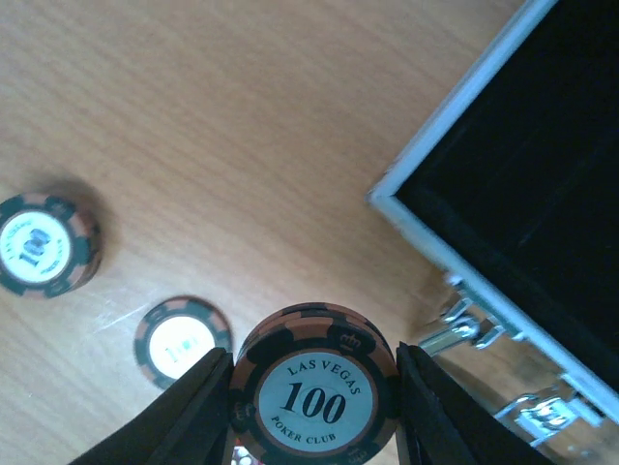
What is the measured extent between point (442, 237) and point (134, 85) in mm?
131

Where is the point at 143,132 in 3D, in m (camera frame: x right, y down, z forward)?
(-0.067, -0.040, 0.151)

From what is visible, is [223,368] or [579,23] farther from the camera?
[579,23]

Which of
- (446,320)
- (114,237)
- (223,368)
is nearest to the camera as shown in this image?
(223,368)

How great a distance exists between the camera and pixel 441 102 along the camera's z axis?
0.495 ft

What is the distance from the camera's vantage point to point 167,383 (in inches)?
6.19

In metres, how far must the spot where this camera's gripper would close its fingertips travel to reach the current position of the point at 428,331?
0.071

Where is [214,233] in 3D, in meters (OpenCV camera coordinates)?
(-0.039, 0.001, 0.154)

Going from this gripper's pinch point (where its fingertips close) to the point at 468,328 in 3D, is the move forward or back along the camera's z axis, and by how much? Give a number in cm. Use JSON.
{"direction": "forward", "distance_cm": 4.1}

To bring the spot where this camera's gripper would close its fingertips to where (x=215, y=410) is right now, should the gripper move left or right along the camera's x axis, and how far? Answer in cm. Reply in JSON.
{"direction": "left", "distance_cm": 2.0}

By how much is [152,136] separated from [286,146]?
5.4cm

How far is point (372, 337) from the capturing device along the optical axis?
83 millimetres

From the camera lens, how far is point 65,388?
15.9cm

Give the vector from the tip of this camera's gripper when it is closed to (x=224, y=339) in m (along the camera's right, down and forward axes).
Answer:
(-0.036, 0.011, 0.061)

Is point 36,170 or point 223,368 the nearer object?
point 223,368

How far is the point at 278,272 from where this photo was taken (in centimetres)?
15.6

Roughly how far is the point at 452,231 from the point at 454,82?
6.5 cm

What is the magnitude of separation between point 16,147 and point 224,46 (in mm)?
93

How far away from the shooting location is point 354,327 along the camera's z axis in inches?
3.24

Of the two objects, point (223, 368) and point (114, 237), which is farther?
point (114, 237)

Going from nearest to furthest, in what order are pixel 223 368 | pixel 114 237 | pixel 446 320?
pixel 223 368
pixel 446 320
pixel 114 237

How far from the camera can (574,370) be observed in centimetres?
12.7

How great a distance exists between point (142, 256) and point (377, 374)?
11.2 cm

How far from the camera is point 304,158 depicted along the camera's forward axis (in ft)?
0.501

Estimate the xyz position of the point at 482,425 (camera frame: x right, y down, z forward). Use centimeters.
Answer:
(2.8, 3.1, 6.1)

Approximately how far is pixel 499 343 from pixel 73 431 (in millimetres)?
185

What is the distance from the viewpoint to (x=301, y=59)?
0.150 meters
